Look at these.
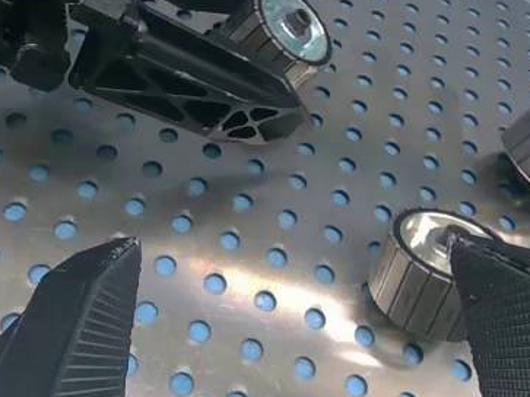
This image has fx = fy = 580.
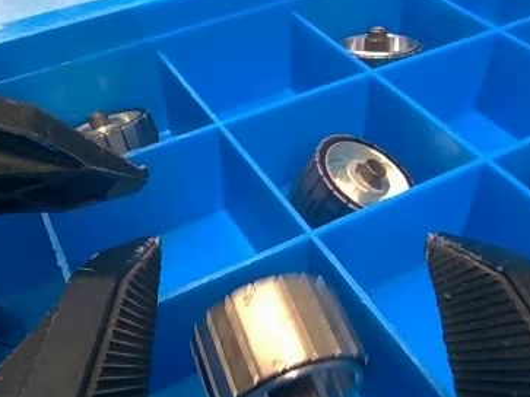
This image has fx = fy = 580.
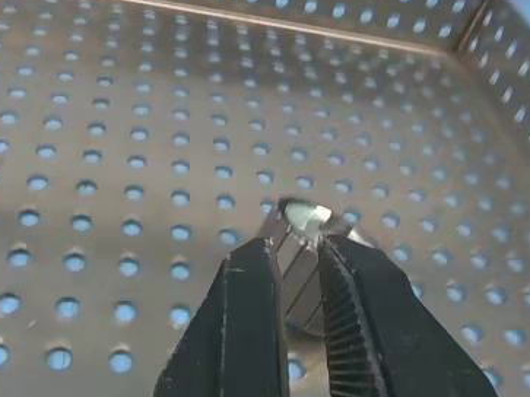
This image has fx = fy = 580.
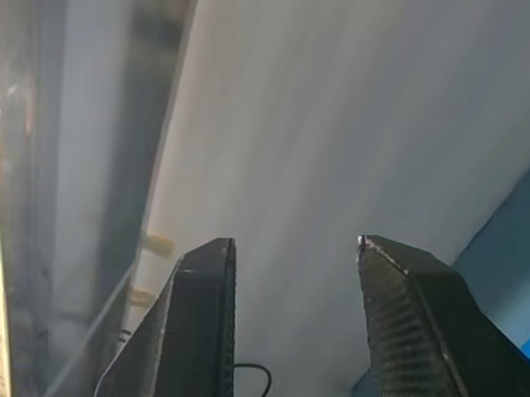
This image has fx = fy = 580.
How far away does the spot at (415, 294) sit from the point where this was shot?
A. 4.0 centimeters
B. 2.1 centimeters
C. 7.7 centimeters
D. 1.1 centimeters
C
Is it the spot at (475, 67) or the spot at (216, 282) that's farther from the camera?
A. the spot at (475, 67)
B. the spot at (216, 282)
A
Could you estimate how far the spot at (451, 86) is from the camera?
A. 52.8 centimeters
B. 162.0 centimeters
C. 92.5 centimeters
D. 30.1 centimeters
C
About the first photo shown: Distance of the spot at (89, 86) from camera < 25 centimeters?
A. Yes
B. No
A
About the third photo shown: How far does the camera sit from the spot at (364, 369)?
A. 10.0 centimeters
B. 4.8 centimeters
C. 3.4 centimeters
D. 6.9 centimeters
D
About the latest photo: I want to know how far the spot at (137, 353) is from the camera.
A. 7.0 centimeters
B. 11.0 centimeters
A
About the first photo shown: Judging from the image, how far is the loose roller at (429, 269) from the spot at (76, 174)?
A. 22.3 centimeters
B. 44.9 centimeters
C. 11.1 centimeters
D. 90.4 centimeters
C
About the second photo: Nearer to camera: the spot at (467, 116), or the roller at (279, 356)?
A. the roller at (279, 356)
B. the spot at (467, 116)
A
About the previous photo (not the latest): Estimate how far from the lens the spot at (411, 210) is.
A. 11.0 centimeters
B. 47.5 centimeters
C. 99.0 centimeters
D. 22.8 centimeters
D
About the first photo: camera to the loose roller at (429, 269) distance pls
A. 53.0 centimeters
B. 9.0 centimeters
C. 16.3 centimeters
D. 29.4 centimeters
C
